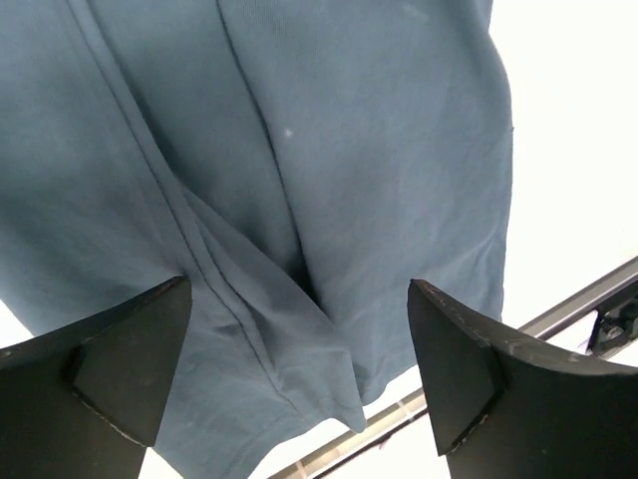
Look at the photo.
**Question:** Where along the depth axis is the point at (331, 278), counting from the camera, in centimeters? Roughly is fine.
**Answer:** 19 centimeters

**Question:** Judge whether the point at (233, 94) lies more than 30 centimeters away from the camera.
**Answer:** No

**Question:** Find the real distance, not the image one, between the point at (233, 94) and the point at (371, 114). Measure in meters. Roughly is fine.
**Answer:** 0.06 meters

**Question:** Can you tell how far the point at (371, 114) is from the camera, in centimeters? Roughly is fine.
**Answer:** 17 centimeters

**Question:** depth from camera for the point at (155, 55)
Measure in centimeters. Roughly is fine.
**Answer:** 13 centimeters

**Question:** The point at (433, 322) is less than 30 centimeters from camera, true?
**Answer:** Yes

